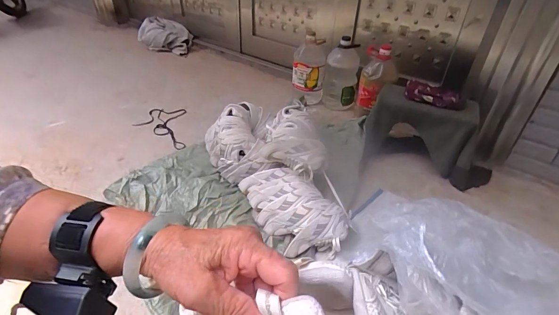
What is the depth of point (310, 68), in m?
1.51
